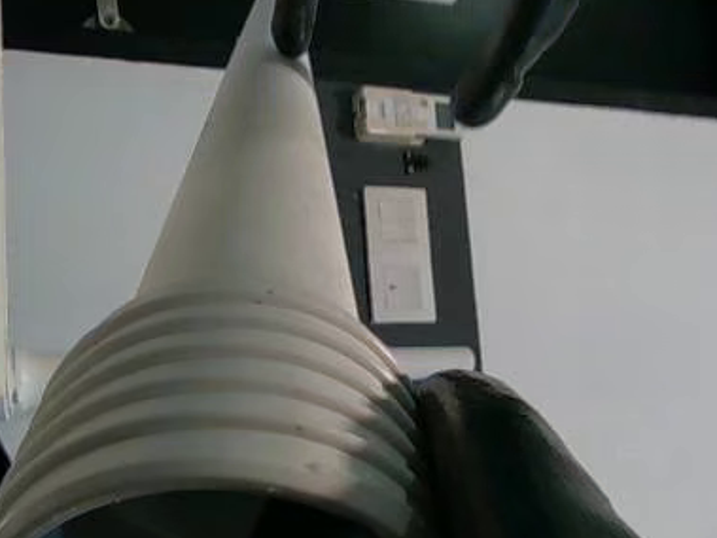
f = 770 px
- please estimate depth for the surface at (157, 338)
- Estimated at 7.6 centimeters.
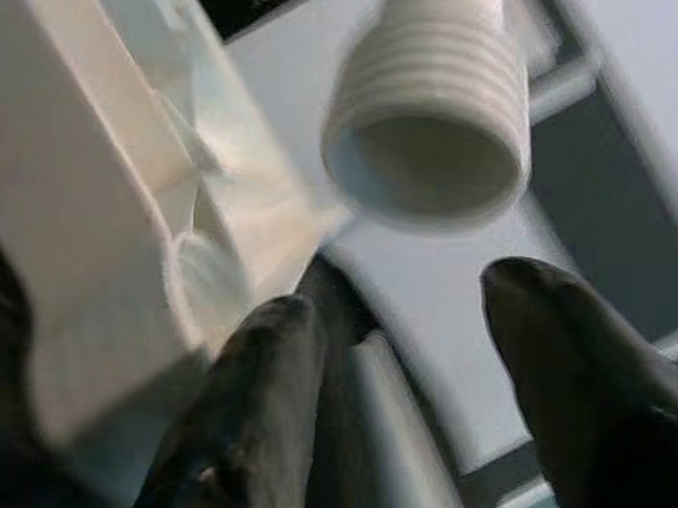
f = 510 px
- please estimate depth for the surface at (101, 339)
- Estimated at 9.5 centimeters.
